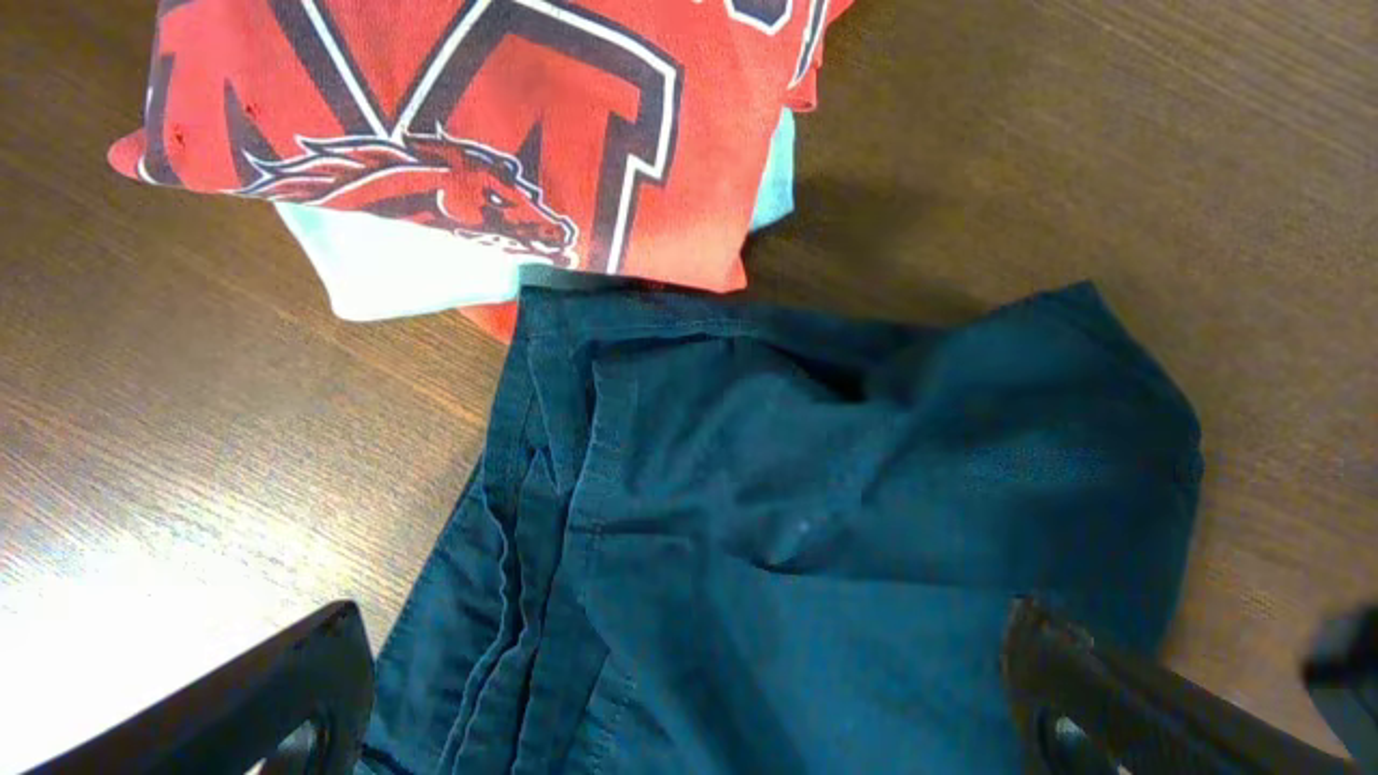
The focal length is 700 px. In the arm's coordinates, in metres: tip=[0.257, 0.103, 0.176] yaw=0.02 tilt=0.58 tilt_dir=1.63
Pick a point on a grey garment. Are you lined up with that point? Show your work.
Grey garment: pixel (388, 280)
Going straight down, the gripper lands at: (699, 538)
Gap right in the picture ≈ -0.104 m
Gap up in the picture ≈ 0.086 m
Picture right, in the arm's axes = (cos(yaw), sin(yaw)) = (cos(0.02), sin(0.02)) = (1.000, 0.020)
Picture up, in the arm's axes = (-sin(yaw), cos(yaw)) = (-0.020, 1.000)
Move = gap right × picture right + gap up × picture up = -0.104 × (1.000, 0.020) + 0.086 × (-0.020, 1.000) = (-0.106, 0.084) m
Goal = tip + move = (0.257, 0.103) + (-0.106, 0.084) = (0.151, 0.187) m
Distance to move = √((-0.106)² + 0.084²) = 0.135 m
Lined up (within 0.02 m)? 0.135 ≥ 0.02, so no
